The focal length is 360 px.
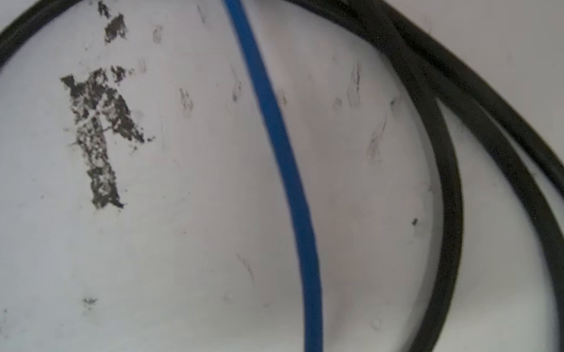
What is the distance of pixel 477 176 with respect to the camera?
0.389ft

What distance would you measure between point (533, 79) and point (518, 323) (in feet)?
0.257

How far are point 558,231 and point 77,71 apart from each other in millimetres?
173

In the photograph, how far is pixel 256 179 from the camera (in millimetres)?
126

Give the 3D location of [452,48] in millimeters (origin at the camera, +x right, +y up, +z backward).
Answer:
(60, 41, -122)

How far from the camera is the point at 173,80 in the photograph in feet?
0.431

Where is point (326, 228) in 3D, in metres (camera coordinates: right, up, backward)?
(0.016, -0.017, -0.123)

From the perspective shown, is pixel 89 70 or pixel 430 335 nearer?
pixel 430 335

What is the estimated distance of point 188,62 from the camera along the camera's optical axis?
5.16 inches

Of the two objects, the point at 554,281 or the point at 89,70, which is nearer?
the point at 554,281

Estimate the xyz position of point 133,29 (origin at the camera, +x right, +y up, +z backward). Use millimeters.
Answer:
(-52, 48, -134)

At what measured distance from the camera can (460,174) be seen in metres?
0.119

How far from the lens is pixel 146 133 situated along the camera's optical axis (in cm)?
13.1

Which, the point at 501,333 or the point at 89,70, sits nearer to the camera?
the point at 501,333

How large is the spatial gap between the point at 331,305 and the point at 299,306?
0.011m

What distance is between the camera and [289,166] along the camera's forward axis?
0.124 meters

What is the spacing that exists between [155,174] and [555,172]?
0.136m

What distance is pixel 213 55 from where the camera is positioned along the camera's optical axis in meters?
0.130

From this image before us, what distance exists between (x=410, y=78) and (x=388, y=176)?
0.102 feet

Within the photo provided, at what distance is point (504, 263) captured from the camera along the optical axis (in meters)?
0.116
